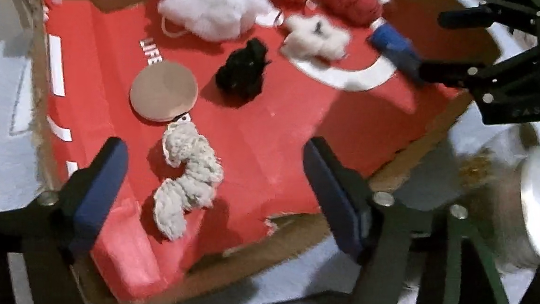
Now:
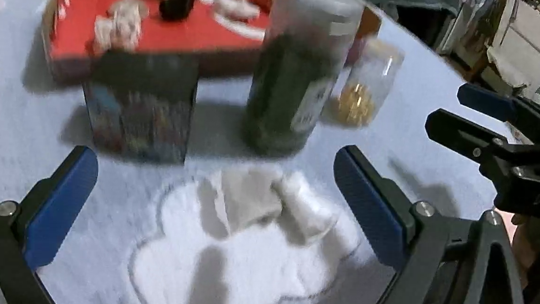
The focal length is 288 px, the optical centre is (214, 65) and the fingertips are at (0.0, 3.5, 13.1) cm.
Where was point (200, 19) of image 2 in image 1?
[279, 75]
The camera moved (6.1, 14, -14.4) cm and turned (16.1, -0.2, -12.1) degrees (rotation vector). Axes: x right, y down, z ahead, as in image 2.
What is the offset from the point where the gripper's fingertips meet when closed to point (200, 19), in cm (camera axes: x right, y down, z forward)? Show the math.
Match in image 1: (279, 75)
Lens distortion: small
Corrected for the turn = (279, 75) rotated by (-16.1, 0.2, 12.1) degrees = (271, 173)
Disparity in y = 173 - 19 = 154 px
Pixels from centre = 173 - 65 = 108 px
Depth = (focal length × move down - pixels from centre × move ahead) / disparity = (288 × 14 - 108 × (-14.4)) / 154 = (4032 - (-1555.2)) / 154 = 5587.2 / 154 = 36.3 cm
Right of the camera = (x - centre x) × depth / focal length = (200 - 214) × 36.3 / 288 = -1.8 cm
Down from the camera = (y - centre y) × depth / focal length = (19 - 65) × 36.3 / 288 = -5.8 cm
Offset = (right, down, depth) - fingertips = (-1.8, -5.8, 36.3) - (0.0, 3.5, 13.1) = (-1.8, -9.3, 23.2) cm
If I closed now, would that point be between the fingertips? no
